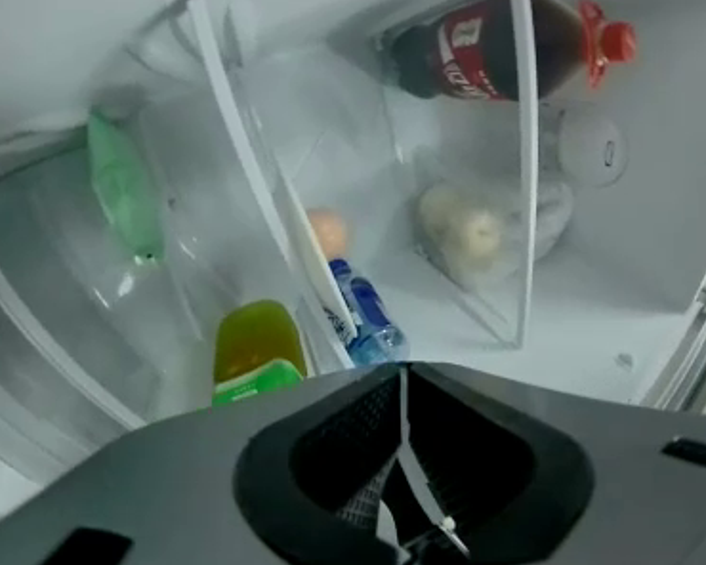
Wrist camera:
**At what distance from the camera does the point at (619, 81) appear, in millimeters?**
About 192 mm from the camera.

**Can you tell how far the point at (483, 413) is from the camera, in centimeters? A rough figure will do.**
Roughly 7 cm from the viewpoint.

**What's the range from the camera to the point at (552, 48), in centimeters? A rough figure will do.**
Maybe 13 cm.

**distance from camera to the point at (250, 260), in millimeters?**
457 mm, roughly.

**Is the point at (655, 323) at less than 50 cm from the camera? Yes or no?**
yes

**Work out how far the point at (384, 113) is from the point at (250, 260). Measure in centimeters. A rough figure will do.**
Close to 31 cm.

